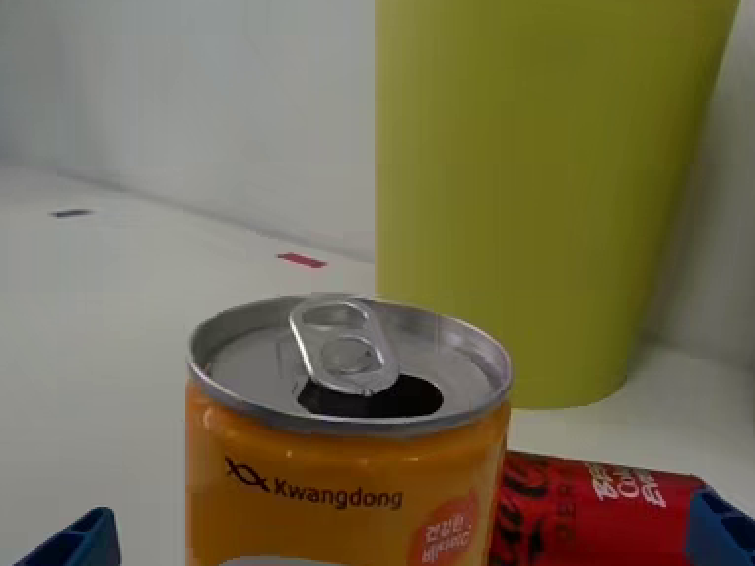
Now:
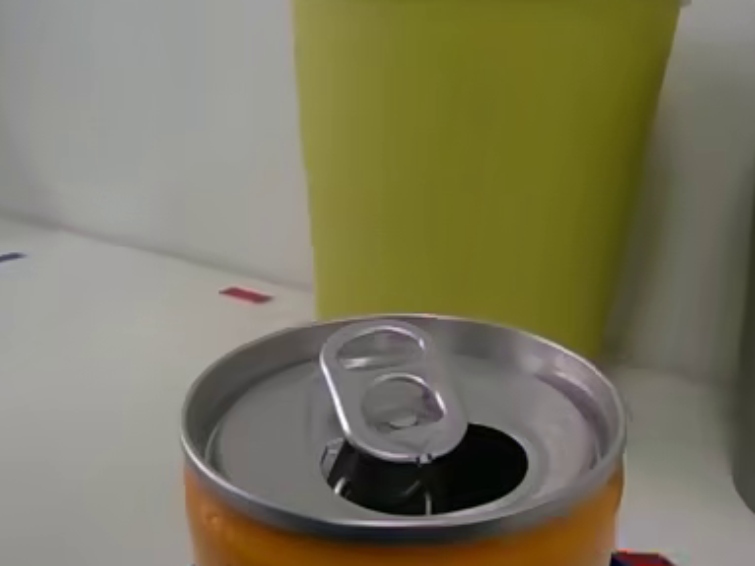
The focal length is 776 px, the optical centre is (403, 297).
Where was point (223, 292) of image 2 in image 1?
[281, 257]
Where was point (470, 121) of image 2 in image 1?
[532, 87]
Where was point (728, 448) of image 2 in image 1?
out of view
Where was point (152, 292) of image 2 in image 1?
[212, 252]
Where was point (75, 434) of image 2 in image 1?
[140, 365]
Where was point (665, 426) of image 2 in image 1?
[699, 403]
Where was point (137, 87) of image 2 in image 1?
[210, 58]
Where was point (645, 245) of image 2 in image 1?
[692, 231]
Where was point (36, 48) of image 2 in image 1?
[118, 17]
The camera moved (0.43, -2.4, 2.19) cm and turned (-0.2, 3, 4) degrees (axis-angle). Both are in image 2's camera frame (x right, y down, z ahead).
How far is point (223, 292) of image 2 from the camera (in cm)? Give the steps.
Match in image 1: (281, 257)
Lens distortion: small
With the camera's turn undone = (281, 257) rotated by (0.2, -3, -4) degrees = (236, 264)
Parallax in y = 264 - 292 = -28 px
Pixels from centre = 264 - 297 = -33 px
Depth = (focal length × move down - pixels from centre × move ahead) / parallax = (776 × (-2.4) - (-33) × 2.19) / (-28) = (-1862.4 - (-72.27)) / (-28) = -1790.13 / (-28) = 63.9 cm
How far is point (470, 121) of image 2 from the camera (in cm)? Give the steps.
Match in image 1: (532, 87)
Lens distortion: small
With the camera's turn undone = (532, 87) rotated by (0.2, -3, -4) degrees = (476, 78)
Parallax in y = 78 - 121 = -43 px
Pixels from centre = 78 - 297 = -219 px
Depth = (focal length × move down - pixels from centre × move ahead) / parallax = (776 × (-2.4) - (-219) × 2.19) / (-43) = (-1862.4 - (-479.61)) / (-43) = -1382.79 / (-43) = 32.2 cm
